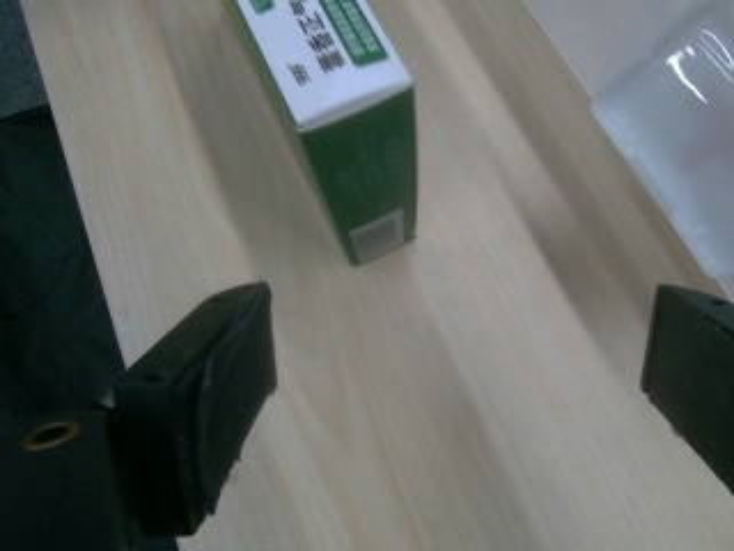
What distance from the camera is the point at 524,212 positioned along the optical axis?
193mm

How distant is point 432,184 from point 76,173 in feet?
0.467

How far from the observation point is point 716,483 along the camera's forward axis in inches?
6.20

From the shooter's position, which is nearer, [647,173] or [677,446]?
[647,173]

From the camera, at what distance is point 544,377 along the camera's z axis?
0.173m

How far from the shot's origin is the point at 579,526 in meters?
0.157

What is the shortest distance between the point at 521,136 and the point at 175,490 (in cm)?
18.6

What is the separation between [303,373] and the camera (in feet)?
0.590

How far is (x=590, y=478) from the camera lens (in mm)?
161

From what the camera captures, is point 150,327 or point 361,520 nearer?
point 361,520

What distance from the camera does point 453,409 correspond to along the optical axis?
0.172 m

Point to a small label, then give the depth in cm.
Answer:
(379, 235), 17.2 cm

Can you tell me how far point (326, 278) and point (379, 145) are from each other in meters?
0.077

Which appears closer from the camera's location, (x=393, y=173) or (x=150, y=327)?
(x=393, y=173)

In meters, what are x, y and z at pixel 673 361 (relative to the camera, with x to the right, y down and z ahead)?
(0.056, 0.016, 0.086)

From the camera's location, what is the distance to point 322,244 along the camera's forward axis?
195 millimetres

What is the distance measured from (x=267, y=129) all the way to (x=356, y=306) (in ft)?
0.281

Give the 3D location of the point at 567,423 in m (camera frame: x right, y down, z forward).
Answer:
(0.070, 0.051, 0.167)
